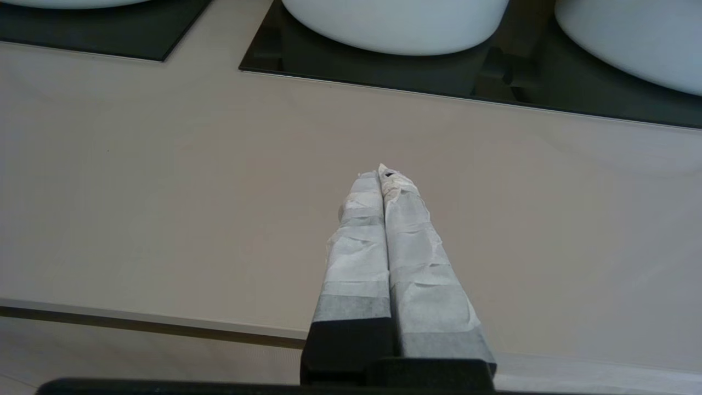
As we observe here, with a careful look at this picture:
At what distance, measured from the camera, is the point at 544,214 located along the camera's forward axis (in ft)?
0.965

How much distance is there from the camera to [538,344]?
0.230 meters

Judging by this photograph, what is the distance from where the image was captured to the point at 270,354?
0.717ft

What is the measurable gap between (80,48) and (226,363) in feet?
1.246

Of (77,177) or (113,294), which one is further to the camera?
(77,177)

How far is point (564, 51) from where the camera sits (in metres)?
0.449

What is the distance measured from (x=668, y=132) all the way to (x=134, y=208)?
515 millimetres

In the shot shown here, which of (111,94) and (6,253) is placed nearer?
(6,253)

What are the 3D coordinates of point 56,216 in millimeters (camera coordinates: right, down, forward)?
(-222, 13, 260)

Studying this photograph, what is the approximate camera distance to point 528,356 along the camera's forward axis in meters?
0.224

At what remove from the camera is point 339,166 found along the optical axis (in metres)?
0.309

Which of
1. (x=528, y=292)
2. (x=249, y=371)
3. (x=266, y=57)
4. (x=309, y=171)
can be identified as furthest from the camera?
(x=266, y=57)

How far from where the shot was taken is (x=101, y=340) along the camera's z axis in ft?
0.708

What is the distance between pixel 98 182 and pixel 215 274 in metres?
0.133

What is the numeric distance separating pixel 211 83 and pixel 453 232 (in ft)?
0.925

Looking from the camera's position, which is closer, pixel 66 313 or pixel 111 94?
pixel 66 313

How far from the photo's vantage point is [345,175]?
11.93 inches

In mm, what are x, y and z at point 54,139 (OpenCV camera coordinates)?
(-261, -52, 304)

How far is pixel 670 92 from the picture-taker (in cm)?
40.8

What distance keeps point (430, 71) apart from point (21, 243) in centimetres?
39.8

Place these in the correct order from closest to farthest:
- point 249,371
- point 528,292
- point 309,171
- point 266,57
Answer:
point 249,371, point 528,292, point 309,171, point 266,57

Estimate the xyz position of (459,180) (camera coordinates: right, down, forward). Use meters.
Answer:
(0.092, -0.016, 0.309)

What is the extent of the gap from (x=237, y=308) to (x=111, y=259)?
0.322ft
